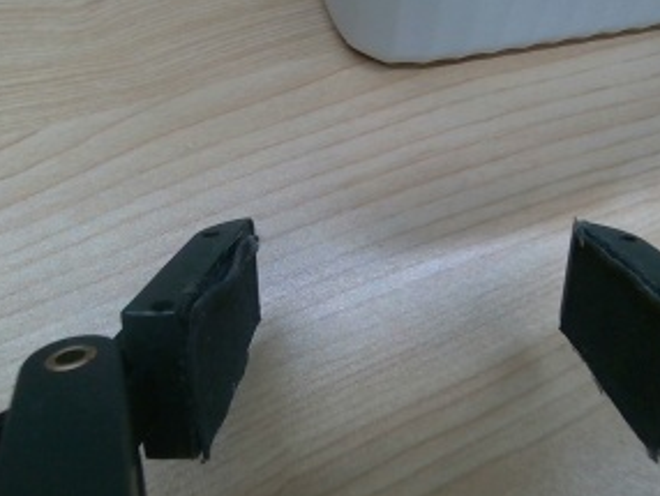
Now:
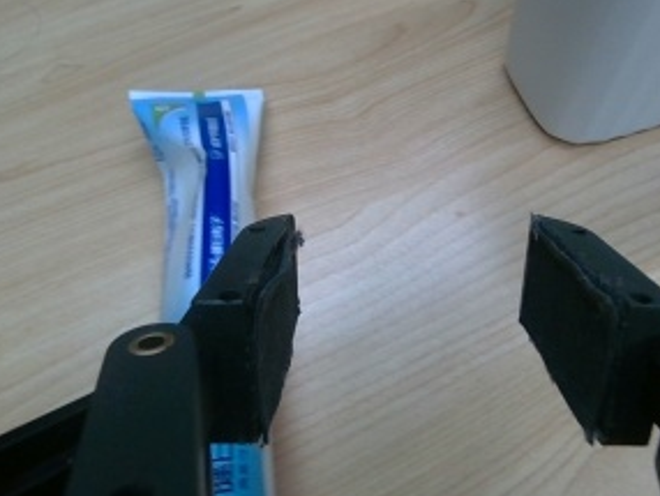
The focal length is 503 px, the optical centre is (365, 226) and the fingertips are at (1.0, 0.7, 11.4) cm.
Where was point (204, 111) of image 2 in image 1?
out of view
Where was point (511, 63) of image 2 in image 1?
out of view
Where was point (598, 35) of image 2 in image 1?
out of view
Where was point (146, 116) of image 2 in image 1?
out of view
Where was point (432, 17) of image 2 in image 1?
out of view
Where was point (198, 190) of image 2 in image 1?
out of view
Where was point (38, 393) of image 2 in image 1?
out of view
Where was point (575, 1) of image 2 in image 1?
out of view
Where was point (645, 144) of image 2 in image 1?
[487, 73]
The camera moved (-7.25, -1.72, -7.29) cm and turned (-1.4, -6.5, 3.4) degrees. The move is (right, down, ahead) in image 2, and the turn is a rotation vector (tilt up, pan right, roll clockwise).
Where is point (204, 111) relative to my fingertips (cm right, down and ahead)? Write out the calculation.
Same point in image 1: out of view, so can't triangulate
Depth by eye ≈ 21.6 cm
Right of the camera = (x - centre x) × depth / focal length = (204 - 365) × 21.6 / 503 = -6.9 cm
Down from the camera = (y - centre y) × depth / focal length = (111 - 226) × 21.6 / 503 = -4.9 cm
Offset = (right, down, depth) - fingertips = (-6.9, -4.9, 21.6) - (1.0, 0.7, 11.4) = (-7.9, -5.6, 10.2) cm
Between the fingers? no
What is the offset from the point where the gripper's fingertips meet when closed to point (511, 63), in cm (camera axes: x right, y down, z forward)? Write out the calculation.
Same point in image 1: out of view, so can't triangulate
Depth by eye ≈ 23.2 cm
Right of the camera = (x - centre x) × depth / focal length = (511 - 365) × 23.2 / 503 = 6.7 cm
Down from the camera = (y - centre y) × depth / focal length = (63 - 226) × 23.2 / 503 = -7.5 cm
Offset = (right, down, depth) - fingertips = (6.7, -7.5, 23.2) - (1.0, 0.7, 11.4) = (5.7, -8.2, 11.8) cm
Between the fingers? no
